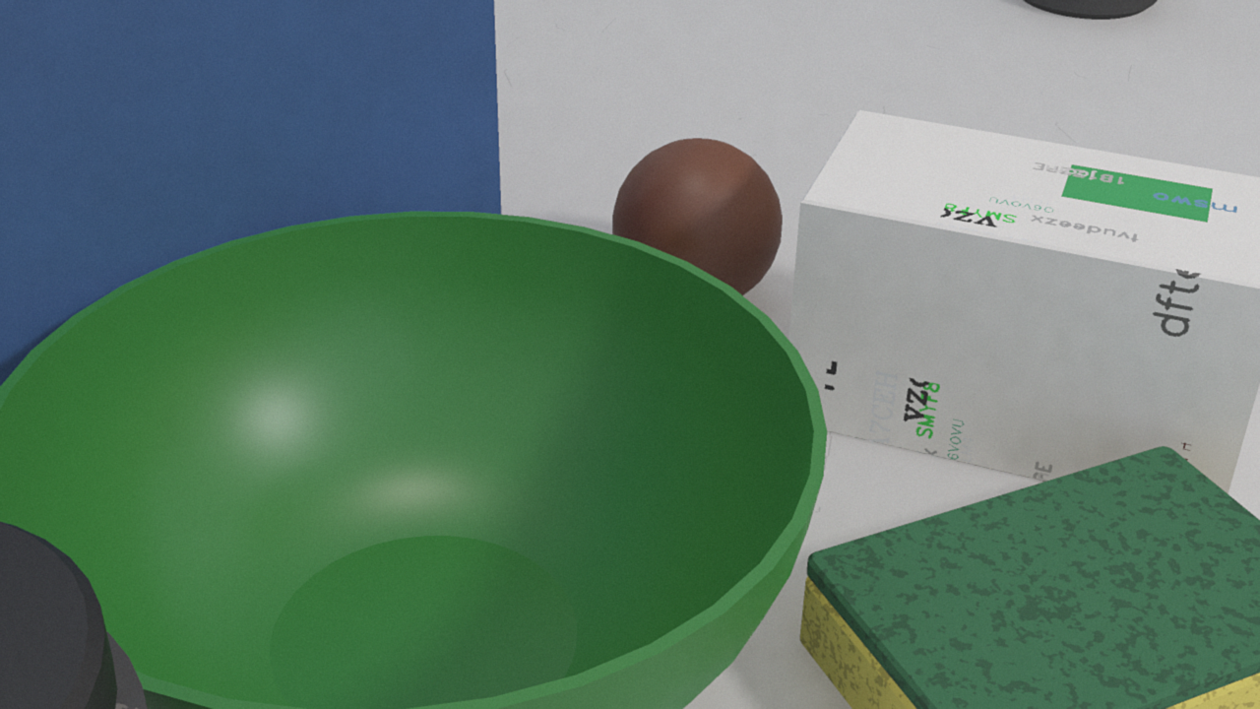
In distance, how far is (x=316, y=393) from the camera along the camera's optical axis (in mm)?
437

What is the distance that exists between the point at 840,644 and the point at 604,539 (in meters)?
0.074

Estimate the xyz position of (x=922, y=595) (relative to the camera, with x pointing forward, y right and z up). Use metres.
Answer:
(0.373, 0.069, -0.057)

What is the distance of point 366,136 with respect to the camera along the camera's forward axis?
0.441 metres

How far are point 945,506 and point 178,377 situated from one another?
0.214m

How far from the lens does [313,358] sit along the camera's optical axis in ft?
1.433

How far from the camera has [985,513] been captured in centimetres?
39.9

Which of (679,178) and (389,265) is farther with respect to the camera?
(679,178)

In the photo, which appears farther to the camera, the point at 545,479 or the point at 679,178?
the point at 679,178

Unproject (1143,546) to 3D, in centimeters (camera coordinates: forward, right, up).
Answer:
(38.9, 12.7, -4.7)

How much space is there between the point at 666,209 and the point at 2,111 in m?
0.207

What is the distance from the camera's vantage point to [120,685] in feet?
0.787

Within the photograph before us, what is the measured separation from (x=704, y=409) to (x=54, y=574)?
20.7 centimetres

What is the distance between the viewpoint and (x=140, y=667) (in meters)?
0.362

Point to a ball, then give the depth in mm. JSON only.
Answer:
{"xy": [703, 210], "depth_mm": 497}

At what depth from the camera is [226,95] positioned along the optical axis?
1.323 feet

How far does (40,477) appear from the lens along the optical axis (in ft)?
1.211

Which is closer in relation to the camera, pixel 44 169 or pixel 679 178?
pixel 44 169
